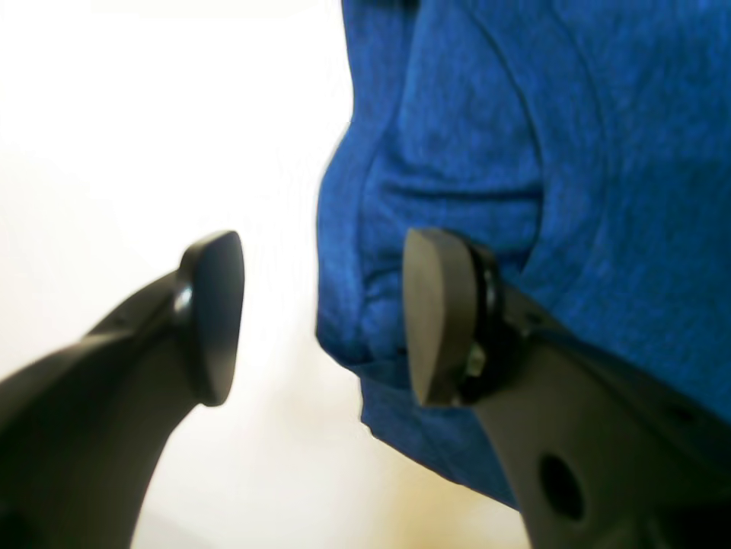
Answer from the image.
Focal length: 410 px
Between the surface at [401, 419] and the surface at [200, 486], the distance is 0.203 meters.
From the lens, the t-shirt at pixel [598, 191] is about 0.158 meters away.
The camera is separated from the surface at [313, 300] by 0.216 meters.
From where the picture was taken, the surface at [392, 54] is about 0.169 meters away.
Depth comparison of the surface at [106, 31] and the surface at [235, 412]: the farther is the surface at [235, 412].
